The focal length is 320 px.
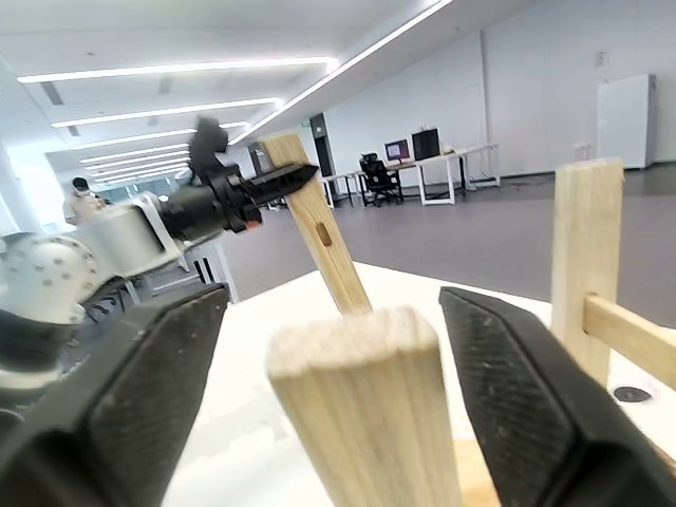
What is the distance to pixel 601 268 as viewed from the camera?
20.9 cm

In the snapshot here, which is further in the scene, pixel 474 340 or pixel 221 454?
pixel 221 454

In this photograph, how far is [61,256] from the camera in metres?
0.240

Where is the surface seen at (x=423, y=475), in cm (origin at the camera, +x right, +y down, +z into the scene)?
(2.6, 6.1, 9.6)

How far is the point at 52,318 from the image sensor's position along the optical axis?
0.790ft

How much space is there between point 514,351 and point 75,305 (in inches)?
12.05

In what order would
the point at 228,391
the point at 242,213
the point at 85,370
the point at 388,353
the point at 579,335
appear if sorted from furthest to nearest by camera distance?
the point at 228,391 > the point at 242,213 > the point at 579,335 > the point at 388,353 > the point at 85,370

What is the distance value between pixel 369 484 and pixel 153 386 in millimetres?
69

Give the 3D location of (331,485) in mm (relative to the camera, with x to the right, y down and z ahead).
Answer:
(-2, 65, 97)

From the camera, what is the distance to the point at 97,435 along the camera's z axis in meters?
0.053

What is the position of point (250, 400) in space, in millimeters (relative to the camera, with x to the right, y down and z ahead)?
(-111, 168, 417)

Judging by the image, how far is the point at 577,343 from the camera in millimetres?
206

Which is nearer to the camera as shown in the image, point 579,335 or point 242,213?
point 579,335

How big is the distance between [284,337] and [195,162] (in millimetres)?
246

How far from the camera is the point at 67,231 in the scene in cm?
24.6

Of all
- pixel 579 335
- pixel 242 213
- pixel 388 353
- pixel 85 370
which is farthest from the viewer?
pixel 242 213

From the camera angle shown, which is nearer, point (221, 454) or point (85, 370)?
point (85, 370)

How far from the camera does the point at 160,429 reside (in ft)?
0.225

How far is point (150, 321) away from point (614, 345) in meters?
0.241

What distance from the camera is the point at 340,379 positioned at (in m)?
0.082

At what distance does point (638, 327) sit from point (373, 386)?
186 millimetres

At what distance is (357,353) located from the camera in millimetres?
82

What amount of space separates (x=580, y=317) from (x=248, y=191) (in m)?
0.269
